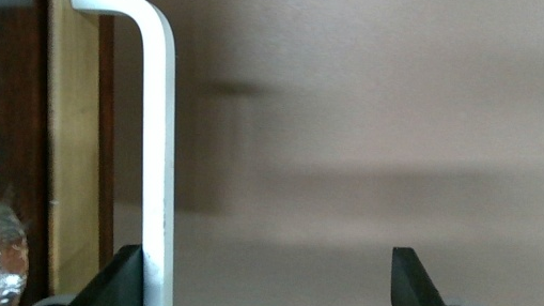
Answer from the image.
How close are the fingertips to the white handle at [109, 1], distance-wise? 0.11 meters
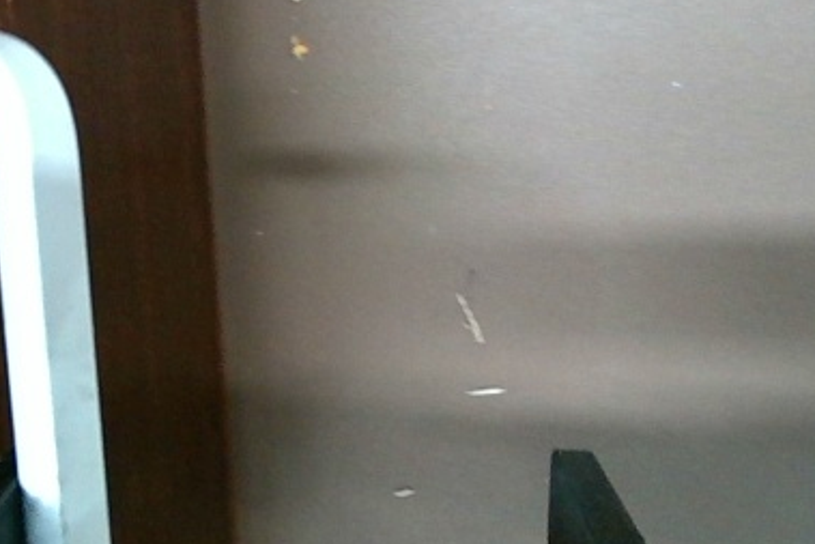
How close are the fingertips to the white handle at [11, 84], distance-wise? 0.09 meters
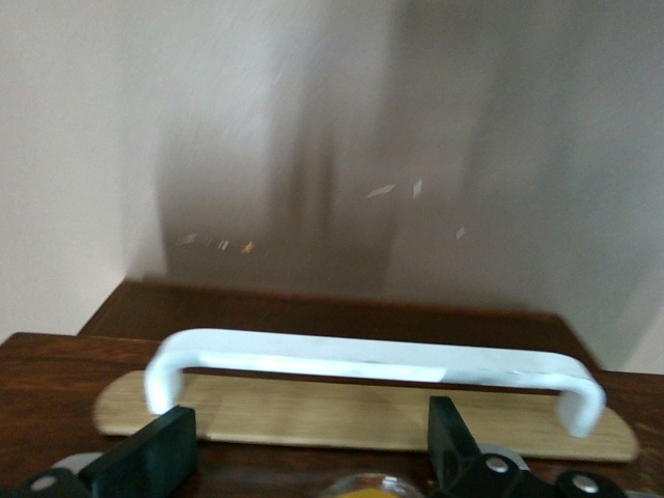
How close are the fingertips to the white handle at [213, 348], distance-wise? 0.05 meters
